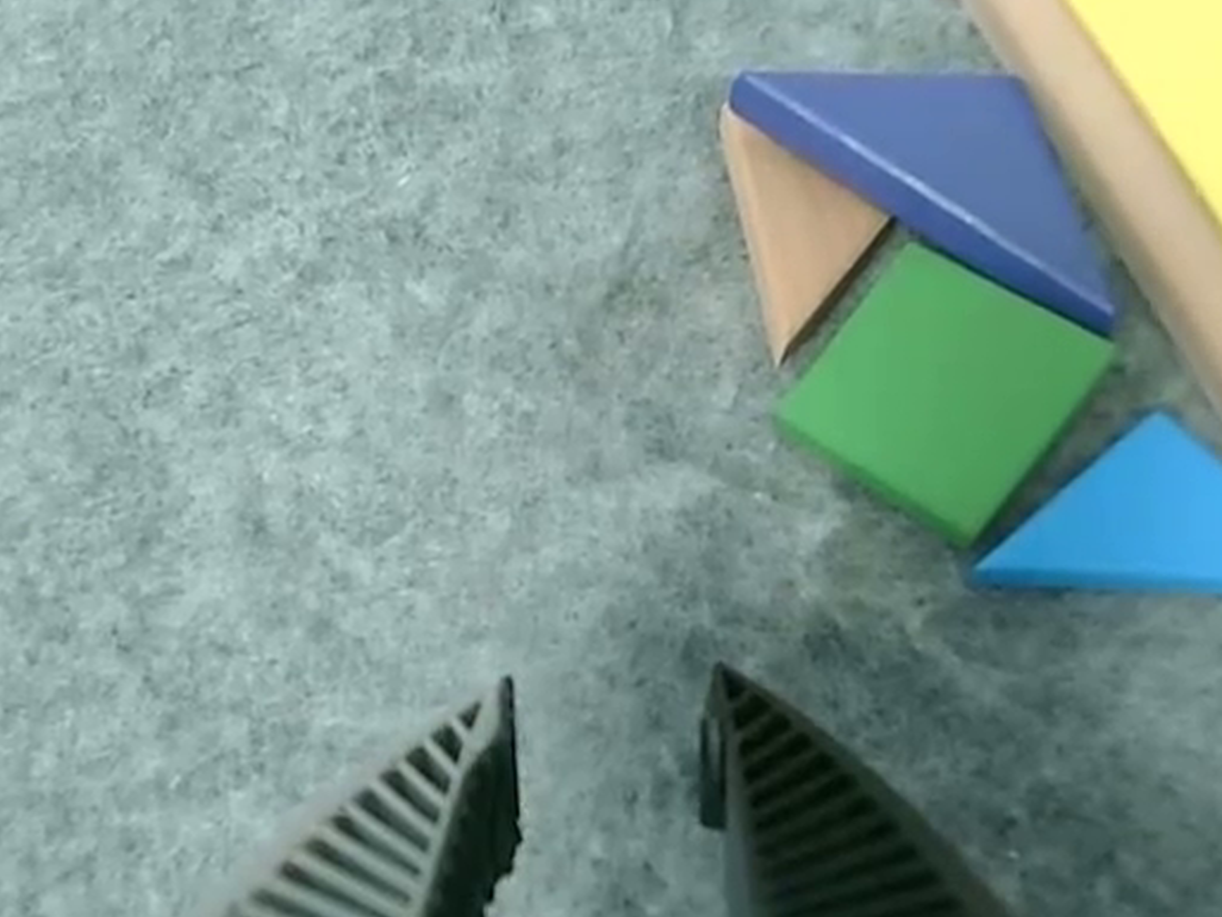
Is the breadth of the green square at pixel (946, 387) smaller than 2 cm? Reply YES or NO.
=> NO
